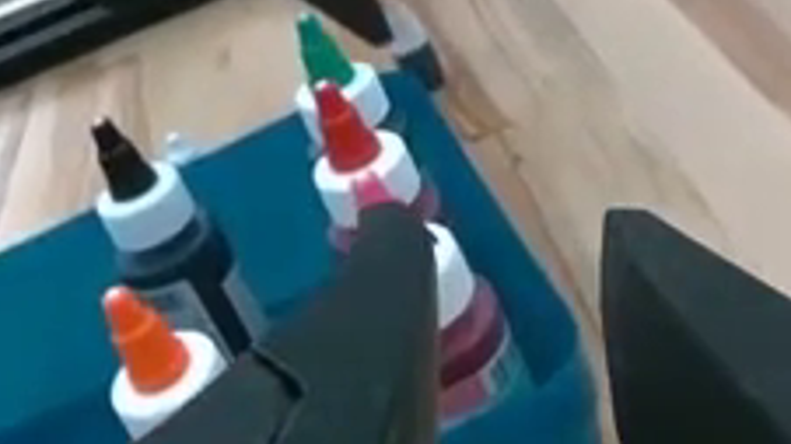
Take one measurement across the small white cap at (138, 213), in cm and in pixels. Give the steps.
Physical size ≈ 2.6 cm
Opposite edges: (111, 232), (184, 185)
Apparent size = √((184 - 111)² + (232 - 185)²) = 87 px
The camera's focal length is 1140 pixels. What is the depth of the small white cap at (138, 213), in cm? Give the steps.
Distance from the camera = focal length × physical size / apparent size = 1140 × 2.6 / 87 = 34.1 cm
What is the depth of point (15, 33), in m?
0.78
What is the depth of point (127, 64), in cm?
70.4
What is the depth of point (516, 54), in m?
0.54
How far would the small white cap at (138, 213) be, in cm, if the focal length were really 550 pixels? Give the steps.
Distance from the camera = focal length × physical size / apparent size = 550 × 2.6 / 87 = 16.4 cm
